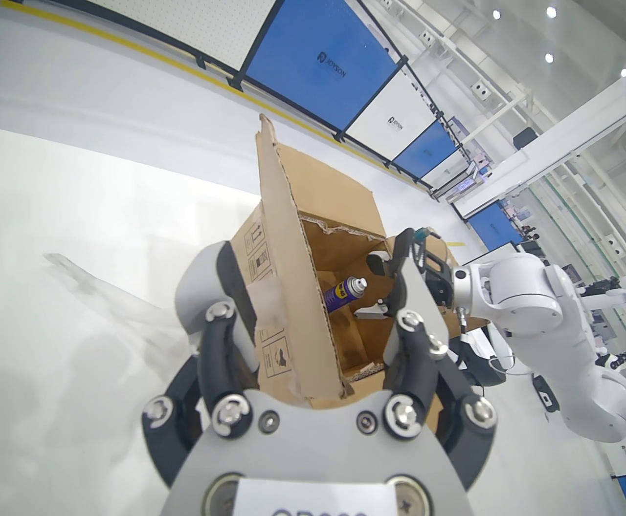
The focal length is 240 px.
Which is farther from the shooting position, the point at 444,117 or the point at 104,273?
the point at 444,117

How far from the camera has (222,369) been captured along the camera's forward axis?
68mm

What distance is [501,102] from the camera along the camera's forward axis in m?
4.612

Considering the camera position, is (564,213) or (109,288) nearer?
(109,288)

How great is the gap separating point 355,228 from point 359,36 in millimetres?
2570

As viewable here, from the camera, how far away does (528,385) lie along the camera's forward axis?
311.6 cm

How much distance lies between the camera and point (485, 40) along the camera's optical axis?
14.364 feet

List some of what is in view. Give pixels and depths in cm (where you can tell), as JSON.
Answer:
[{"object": "can", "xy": [344, 293], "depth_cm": 45.0}, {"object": "clear plastic strip", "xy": [98, 297]}]

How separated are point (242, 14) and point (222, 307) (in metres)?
2.442

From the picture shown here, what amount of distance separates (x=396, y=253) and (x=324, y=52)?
8.509ft

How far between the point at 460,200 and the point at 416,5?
4.202m

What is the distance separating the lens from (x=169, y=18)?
146.7 cm

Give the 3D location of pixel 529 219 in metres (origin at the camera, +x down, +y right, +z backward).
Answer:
(-0.946, 5.132, -5.479)

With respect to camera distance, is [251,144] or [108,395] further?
[251,144]

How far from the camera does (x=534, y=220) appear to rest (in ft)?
17.931

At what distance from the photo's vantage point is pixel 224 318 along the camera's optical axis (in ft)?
0.269

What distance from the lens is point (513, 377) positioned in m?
2.948

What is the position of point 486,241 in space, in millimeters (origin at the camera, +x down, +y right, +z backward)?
(-385, 3968, -5484)
